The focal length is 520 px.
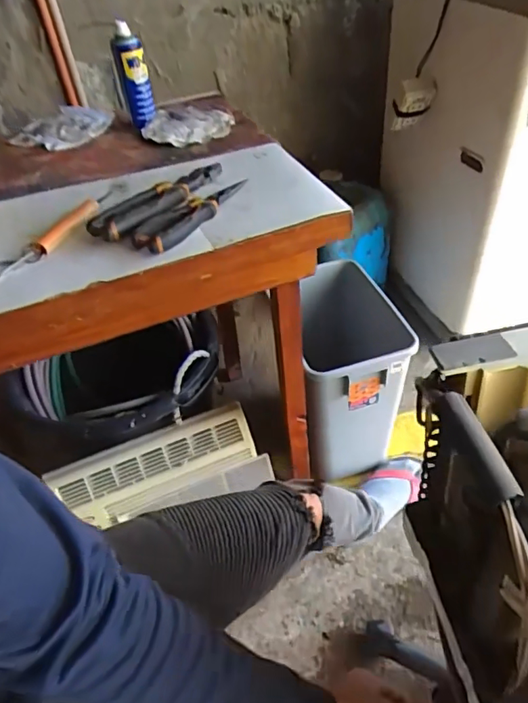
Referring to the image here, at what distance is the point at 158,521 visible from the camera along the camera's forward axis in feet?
2.024

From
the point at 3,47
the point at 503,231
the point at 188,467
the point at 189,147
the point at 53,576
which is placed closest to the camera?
the point at 53,576

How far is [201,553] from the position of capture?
60.2 centimetres

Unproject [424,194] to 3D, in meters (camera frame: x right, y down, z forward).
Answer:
(0.414, -0.405, 1.331)

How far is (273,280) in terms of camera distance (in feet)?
2.363

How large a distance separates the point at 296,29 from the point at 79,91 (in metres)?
0.617

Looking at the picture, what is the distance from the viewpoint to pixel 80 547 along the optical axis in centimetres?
40.1

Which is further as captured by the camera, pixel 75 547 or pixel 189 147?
pixel 189 147

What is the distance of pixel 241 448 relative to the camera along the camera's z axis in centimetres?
105.2

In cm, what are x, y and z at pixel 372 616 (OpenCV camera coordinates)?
(21.1, 51.4, 100.4)

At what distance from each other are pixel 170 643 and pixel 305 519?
0.261m

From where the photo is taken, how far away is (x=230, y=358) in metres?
1.443

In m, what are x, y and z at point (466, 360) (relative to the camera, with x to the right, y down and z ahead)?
(0.169, 0.008, 0.431)

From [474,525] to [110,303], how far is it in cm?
46.6

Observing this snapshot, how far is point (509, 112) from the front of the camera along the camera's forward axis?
1059 mm

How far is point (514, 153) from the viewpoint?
3.711ft

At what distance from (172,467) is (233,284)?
478mm

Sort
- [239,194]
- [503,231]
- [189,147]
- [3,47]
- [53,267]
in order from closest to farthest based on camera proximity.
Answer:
[53,267] → [239,194] → [189,147] → [3,47] → [503,231]

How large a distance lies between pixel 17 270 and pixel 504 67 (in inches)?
38.71

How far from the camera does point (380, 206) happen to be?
1.384m

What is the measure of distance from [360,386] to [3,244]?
2.084 ft

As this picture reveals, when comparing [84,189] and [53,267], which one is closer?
[53,267]
